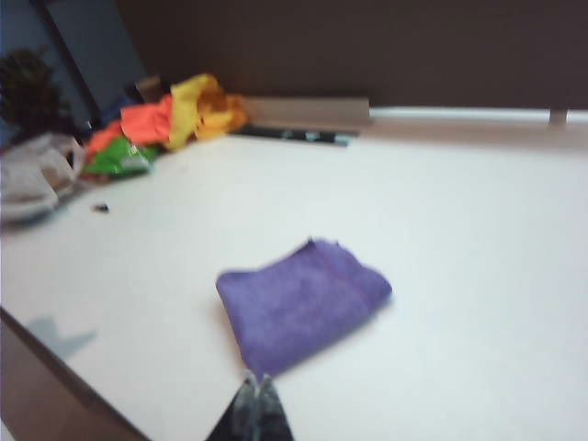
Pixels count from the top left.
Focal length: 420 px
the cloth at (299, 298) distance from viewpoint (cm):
46.4
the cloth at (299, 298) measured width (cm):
16.6
